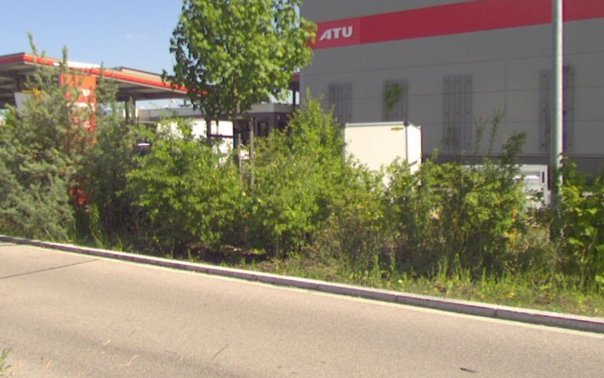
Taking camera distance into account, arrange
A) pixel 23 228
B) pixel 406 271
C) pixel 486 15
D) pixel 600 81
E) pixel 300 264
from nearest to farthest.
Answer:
pixel 406 271, pixel 300 264, pixel 23 228, pixel 600 81, pixel 486 15

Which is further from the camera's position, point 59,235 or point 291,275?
point 59,235

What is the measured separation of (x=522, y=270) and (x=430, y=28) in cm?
1829

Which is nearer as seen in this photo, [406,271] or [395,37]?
[406,271]

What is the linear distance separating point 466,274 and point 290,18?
5.48 m

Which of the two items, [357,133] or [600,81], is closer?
[357,133]

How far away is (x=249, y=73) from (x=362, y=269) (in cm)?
465

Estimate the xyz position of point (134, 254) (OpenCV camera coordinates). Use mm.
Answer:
(-2611, 989, 10902)

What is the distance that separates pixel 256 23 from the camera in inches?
446

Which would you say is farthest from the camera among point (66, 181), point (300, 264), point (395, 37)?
point (395, 37)

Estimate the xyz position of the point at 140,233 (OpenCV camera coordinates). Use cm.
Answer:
(-302, 80, 1308)

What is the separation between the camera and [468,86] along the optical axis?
80.8ft

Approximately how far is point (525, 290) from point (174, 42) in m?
7.58

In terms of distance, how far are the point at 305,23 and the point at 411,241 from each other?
3.91m

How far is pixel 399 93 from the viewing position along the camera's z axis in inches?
1032

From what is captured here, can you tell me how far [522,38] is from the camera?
23481 millimetres

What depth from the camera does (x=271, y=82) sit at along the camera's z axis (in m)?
11.1

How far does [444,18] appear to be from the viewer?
2504 cm

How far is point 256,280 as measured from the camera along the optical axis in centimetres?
829

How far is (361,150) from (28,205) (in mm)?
6574

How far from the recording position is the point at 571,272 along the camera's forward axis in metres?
8.22

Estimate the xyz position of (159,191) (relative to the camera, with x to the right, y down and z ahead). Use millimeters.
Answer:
(-2247, 34, 11006)

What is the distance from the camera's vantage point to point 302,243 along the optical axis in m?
10.00
